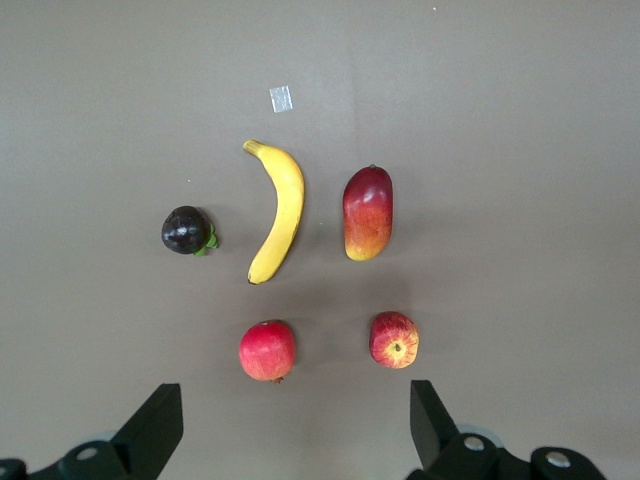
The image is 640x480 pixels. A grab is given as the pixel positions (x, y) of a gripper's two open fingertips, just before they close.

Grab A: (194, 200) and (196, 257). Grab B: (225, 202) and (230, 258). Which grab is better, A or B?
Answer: A

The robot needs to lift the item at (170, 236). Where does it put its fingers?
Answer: [[172, 201], [206, 256]]

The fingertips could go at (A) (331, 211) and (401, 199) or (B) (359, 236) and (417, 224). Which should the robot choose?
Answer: A

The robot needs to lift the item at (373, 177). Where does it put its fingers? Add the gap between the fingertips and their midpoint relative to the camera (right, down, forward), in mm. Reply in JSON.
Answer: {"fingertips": [[334, 214], [398, 210]], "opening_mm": 82, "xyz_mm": [56, -41, 498]}

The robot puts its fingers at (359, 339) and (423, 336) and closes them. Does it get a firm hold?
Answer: Yes

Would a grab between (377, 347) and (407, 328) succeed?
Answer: No

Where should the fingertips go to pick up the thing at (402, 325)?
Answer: [[361, 346], [423, 328]]

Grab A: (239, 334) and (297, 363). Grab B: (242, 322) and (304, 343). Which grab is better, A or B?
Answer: A

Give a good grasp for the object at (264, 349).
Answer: [[236, 340], [299, 359]]

